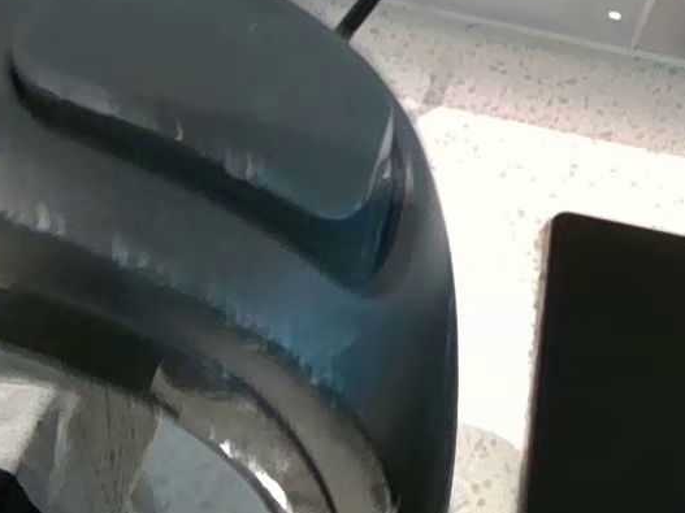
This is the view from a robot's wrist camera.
pixel (546, 103) camera depth: 16 inches
Euclidean pixel (549, 421)–pixel (451, 138): 6 inches
camera-to-pixel (638, 300) distance: 14 inches
viewer distance to pixel (550, 342): 14 inches
sensor-to-pixel (451, 138) distance: 16 inches
